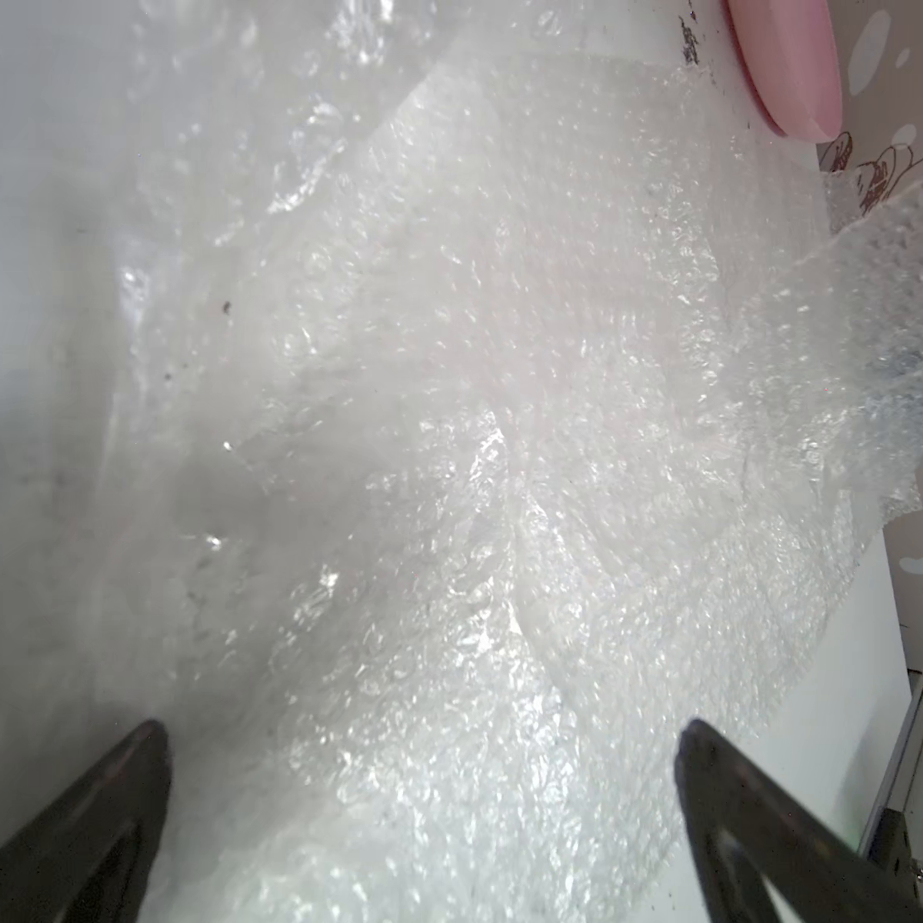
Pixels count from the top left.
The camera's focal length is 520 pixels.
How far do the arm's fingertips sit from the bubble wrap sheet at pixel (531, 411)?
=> 107 millimetres in a straight line.
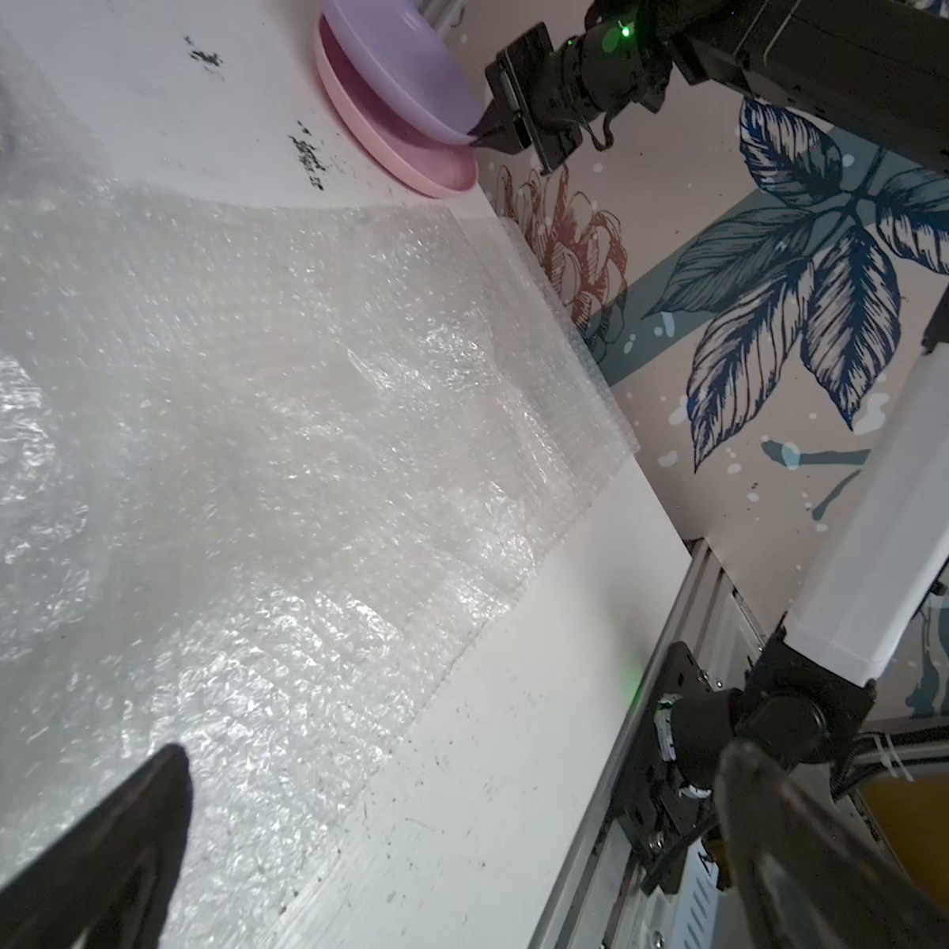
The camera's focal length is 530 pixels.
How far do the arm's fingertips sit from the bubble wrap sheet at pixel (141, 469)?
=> 205 millimetres in a straight line.
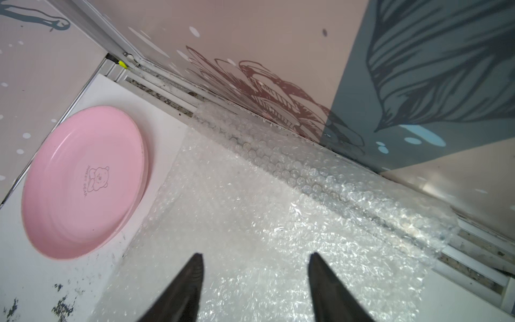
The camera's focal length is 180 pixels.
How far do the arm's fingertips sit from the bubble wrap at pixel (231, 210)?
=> 132 millimetres in a straight line.
